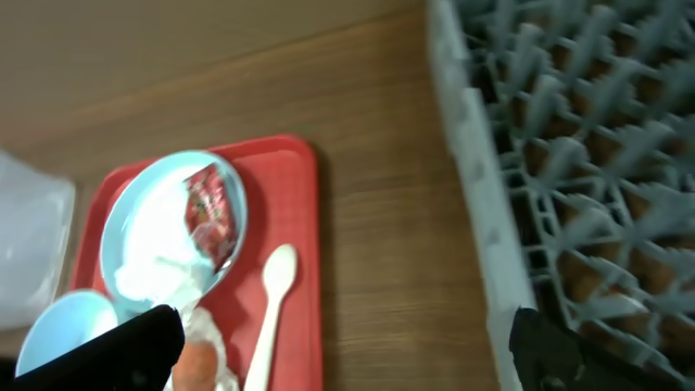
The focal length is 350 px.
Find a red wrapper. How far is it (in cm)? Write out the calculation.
Location: (212, 212)
Opposite edges: (196, 172), (222, 265)
Size in the image = √((222 - 196)² + (265 - 172)²) = 97 px
Real size ≈ 10.9 cm
Distance from the camera = focal length · real size / size in the image = 350 · 10.9 / 97 = 39.3 cm
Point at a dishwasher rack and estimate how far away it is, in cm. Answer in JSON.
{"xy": [575, 129], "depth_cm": 31.7}
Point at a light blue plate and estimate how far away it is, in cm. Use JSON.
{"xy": [152, 239], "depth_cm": 40.6}
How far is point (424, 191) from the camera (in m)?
0.344
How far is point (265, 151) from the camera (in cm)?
40.5
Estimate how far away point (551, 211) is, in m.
0.291
